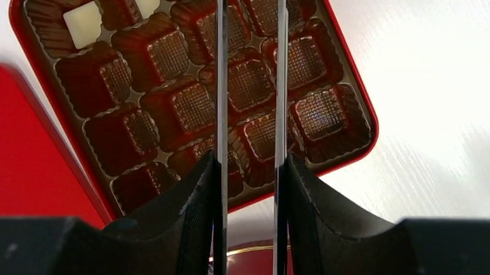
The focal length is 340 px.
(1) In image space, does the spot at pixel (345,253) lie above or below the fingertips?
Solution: below
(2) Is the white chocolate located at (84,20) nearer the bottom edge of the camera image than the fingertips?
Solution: no
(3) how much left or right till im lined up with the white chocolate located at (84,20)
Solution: left 12.1 cm
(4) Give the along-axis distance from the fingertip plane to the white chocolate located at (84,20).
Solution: 13.2 cm
